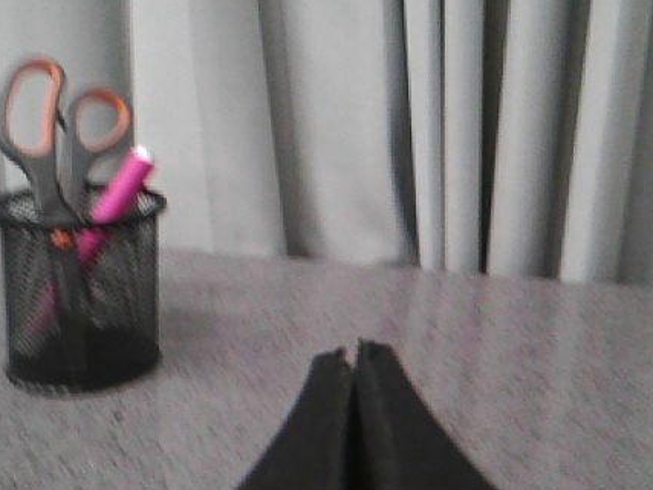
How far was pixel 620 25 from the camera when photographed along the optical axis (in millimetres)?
540

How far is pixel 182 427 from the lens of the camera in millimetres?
375

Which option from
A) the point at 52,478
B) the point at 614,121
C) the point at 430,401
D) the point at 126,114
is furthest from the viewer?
the point at 614,121

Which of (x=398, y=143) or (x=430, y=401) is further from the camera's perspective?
(x=398, y=143)

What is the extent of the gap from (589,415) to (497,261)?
0.236 m

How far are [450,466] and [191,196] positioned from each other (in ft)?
1.892

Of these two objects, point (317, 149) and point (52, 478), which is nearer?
point (52, 478)

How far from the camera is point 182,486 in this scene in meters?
0.329

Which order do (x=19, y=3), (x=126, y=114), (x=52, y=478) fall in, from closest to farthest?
(x=52, y=478) < (x=126, y=114) < (x=19, y=3)

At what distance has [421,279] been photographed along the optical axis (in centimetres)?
58.8

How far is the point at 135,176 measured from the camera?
43.6 cm

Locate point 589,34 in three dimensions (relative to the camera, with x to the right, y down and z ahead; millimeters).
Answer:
(199, -159, 553)

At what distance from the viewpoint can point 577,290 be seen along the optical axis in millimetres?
572

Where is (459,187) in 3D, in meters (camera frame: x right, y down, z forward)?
(0.107, -0.046, 0.595)

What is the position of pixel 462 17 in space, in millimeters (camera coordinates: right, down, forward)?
(104, -173, 558)

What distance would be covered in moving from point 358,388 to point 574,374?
1.219 ft

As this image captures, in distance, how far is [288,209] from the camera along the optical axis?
657mm

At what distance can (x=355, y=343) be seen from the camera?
475 mm

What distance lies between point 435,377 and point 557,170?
0.255 metres

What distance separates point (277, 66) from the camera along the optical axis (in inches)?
24.54

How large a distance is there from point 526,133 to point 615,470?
0.304m

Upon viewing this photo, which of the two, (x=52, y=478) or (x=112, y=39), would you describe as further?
(x=112, y=39)

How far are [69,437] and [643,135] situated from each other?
470mm
